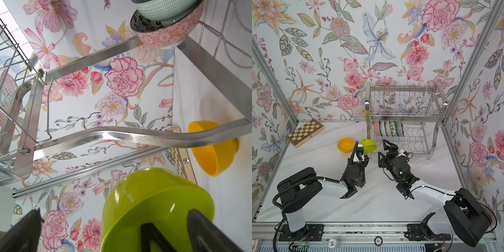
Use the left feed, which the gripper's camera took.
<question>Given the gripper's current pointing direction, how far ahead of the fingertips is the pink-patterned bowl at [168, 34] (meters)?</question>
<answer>0.20</answer>
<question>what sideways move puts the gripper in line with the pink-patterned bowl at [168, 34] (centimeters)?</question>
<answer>9 to the right</answer>
